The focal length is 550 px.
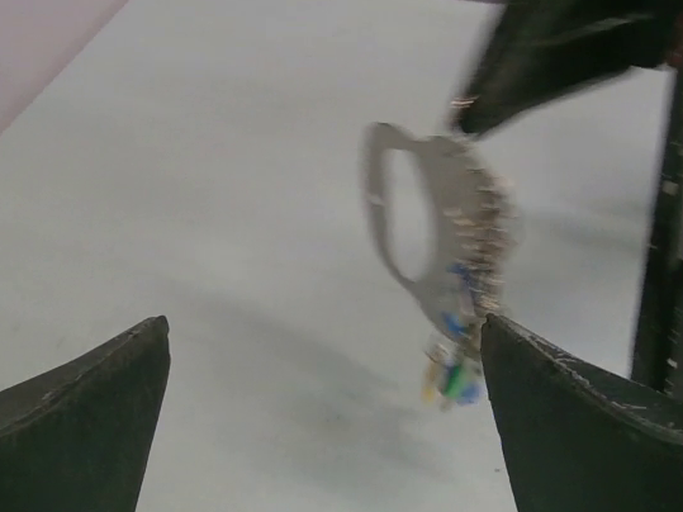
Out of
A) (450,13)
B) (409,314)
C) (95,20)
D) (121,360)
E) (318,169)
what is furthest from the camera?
(95,20)

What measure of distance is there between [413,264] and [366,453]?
17.0 centimetres

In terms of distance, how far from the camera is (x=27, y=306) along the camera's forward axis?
0.502 meters

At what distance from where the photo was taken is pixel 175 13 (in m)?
0.742

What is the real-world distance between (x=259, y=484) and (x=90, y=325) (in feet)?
0.705

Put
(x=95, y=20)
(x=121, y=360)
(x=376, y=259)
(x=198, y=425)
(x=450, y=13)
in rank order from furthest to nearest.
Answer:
(x=95, y=20)
(x=450, y=13)
(x=376, y=259)
(x=198, y=425)
(x=121, y=360)

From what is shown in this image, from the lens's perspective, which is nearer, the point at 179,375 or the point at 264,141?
the point at 179,375

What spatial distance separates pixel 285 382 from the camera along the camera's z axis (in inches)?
17.36

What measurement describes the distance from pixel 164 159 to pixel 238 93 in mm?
123

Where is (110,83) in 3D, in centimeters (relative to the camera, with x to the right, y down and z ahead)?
(-28.7, -21.5, 67.1)

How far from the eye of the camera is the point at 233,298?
0.488 metres

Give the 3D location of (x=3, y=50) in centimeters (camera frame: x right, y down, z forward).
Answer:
(-39.5, -24.0, 62.5)

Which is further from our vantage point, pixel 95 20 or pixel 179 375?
pixel 95 20

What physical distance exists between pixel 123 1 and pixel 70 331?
0.523 meters

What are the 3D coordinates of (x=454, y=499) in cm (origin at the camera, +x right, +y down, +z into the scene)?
(7.9, 17.2, 38.4)

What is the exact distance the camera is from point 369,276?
1.602 ft

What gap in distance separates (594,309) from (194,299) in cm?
34.5

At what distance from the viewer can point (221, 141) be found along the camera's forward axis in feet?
1.967

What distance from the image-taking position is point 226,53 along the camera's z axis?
683mm

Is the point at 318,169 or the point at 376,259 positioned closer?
the point at 376,259

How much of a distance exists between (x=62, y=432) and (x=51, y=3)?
0.744m

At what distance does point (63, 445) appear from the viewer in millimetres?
88

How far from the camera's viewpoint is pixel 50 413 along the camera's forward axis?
0.084 meters
